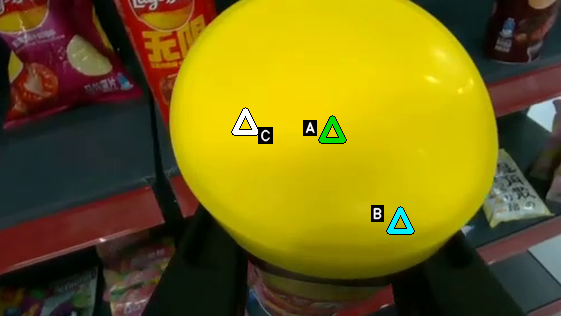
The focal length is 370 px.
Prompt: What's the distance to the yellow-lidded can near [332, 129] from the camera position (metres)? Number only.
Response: 0.069

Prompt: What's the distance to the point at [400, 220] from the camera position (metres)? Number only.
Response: 0.065

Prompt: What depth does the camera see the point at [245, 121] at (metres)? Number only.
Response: 0.070

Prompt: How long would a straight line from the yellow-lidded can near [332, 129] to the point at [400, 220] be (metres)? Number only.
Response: 0.021

